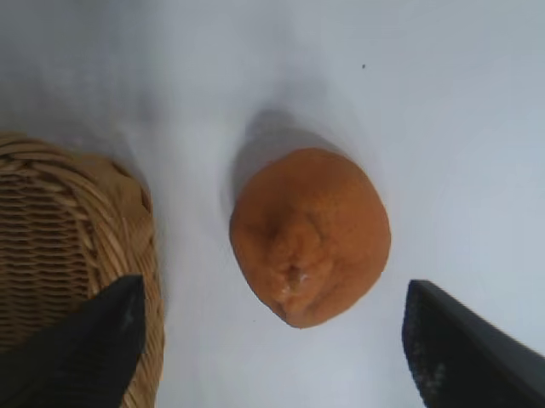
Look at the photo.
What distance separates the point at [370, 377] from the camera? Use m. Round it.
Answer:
0.27
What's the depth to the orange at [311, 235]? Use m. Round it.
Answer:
0.19
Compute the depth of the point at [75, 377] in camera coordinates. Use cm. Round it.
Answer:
8
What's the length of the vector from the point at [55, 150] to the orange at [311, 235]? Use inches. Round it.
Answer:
4
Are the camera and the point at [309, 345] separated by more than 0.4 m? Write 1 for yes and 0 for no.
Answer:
0
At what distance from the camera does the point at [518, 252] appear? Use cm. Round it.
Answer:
24
